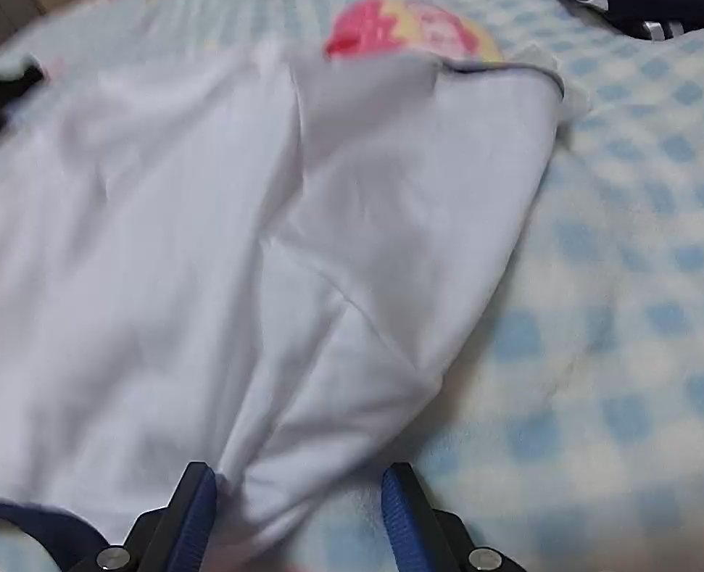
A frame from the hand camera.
extra camera distance point <29, 72> compared to point <491, 305>	14 in.
lens-to-point <405, 426> distance	5 in.
line length point <383, 431> to point <491, 305>	2 in.
depth to point <407, 510>	4 in.
point <383, 431> distance from viewpoint	4 in.
depth at point <549, 512>	4 in.
camera range to point <247, 523>	4 in.
